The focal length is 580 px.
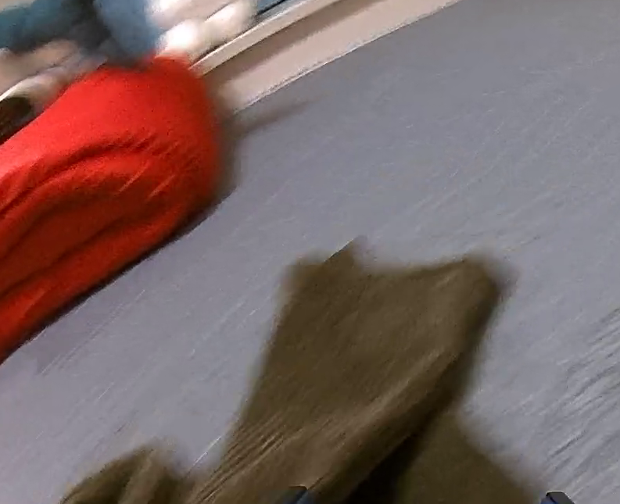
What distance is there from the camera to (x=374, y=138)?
672mm

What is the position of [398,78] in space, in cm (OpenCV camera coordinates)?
(11.9, -25.6, 83.2)

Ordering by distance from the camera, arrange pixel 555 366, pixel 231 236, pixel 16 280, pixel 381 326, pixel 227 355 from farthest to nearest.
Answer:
pixel 16 280 > pixel 231 236 > pixel 227 355 > pixel 381 326 > pixel 555 366

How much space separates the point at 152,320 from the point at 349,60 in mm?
704

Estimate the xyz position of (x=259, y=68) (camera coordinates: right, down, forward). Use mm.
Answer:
(-119, -398, 1235)

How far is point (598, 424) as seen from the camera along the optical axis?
225mm

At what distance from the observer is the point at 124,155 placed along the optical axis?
73.4 cm

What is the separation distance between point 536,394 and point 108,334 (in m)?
0.527

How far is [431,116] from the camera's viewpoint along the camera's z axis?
639 millimetres

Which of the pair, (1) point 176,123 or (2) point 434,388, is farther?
(1) point 176,123

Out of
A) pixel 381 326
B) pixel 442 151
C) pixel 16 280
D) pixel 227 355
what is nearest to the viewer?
pixel 381 326

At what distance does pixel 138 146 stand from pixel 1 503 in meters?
0.454

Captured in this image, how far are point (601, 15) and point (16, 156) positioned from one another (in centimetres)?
79.7

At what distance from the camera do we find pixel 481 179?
18.18 inches

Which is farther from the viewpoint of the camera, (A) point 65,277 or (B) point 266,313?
(A) point 65,277

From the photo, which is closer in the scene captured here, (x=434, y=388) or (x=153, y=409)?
(x=434, y=388)

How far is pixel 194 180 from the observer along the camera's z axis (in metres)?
0.778

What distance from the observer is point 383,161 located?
600 millimetres

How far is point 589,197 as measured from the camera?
0.365 meters

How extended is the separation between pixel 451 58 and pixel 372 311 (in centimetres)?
56.0

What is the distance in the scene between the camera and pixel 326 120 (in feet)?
2.739

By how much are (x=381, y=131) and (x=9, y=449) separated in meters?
0.561

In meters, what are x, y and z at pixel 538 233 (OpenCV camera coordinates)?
(0.146, -0.015, 0.363)
